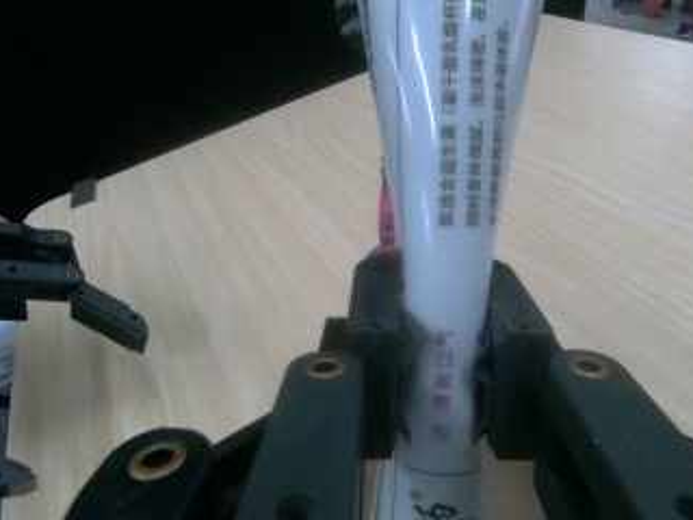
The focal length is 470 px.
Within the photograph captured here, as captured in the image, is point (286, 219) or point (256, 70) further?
point (256, 70)

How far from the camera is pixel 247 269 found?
1.022 feet

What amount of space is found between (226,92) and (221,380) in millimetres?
389

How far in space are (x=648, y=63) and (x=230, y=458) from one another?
1.565ft

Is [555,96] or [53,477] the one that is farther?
[555,96]

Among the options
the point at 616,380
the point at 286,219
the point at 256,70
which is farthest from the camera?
the point at 256,70

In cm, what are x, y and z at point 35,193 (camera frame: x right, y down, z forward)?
(-33.1, -7.1, 52.7)

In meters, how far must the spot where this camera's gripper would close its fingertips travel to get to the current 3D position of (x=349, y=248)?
0.20

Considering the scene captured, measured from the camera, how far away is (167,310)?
0.30 m

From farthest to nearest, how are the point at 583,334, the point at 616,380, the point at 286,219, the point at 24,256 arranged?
the point at 286,219
the point at 24,256
the point at 583,334
the point at 616,380

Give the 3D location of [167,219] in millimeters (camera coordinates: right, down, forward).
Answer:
(-137, -31, 375)

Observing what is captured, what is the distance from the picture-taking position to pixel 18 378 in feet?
0.94

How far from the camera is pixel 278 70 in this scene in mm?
549

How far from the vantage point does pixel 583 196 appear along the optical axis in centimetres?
28.8

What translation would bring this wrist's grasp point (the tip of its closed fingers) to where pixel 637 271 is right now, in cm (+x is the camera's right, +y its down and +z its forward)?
(13.6, -0.2, 12.5)

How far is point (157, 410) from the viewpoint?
0.25 meters

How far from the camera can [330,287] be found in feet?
0.94

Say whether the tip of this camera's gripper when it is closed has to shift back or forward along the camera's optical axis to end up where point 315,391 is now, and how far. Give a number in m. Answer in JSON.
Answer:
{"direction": "back", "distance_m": 0.044}

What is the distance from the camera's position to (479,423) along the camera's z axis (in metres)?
0.08

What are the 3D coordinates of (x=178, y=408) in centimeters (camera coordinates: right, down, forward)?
(-8.5, 7.6, 24.6)

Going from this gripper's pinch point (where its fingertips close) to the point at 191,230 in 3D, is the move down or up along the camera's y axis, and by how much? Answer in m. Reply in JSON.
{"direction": "up", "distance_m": 0.030}

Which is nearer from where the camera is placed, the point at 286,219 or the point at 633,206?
the point at 633,206

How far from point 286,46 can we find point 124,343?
1.352 feet

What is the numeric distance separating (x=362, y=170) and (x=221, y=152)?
0.480ft

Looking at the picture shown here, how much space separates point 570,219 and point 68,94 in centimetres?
48.9

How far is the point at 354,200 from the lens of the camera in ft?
1.12

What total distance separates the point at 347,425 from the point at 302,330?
0.21m
